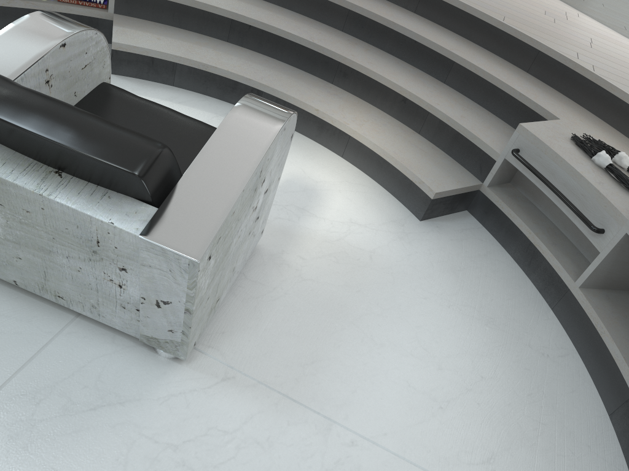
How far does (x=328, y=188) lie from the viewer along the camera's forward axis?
2546 mm

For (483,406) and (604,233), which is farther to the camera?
(604,233)

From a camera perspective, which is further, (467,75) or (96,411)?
(467,75)

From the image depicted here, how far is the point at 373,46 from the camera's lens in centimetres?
318

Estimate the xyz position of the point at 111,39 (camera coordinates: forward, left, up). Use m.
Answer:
(2.98, 1.11, 0.98)

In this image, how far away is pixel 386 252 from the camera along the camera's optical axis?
2310mm

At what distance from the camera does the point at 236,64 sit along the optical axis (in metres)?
2.87

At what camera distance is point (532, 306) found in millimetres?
2323

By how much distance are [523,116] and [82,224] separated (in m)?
2.29

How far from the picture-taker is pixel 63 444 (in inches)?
53.0

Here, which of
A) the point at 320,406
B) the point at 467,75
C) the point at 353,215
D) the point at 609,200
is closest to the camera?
the point at 320,406

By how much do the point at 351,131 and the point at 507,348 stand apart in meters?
1.25

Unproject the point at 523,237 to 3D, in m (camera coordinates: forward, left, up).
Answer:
(2.50, -0.96, -0.08)

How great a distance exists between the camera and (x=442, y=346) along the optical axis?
78.2 inches

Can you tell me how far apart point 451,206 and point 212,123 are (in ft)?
4.06

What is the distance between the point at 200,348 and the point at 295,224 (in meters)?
0.76

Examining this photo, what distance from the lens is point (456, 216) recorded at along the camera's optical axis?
269cm

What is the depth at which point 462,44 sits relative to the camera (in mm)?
3128

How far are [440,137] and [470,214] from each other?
1.40 feet

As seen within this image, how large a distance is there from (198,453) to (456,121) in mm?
1963

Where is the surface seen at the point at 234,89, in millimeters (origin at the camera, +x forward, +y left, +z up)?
(2833, 414, 674)

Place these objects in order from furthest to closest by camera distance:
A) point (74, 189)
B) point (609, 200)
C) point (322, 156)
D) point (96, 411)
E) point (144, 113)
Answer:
point (322, 156), point (609, 200), point (144, 113), point (96, 411), point (74, 189)

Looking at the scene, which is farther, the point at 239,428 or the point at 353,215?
the point at 353,215
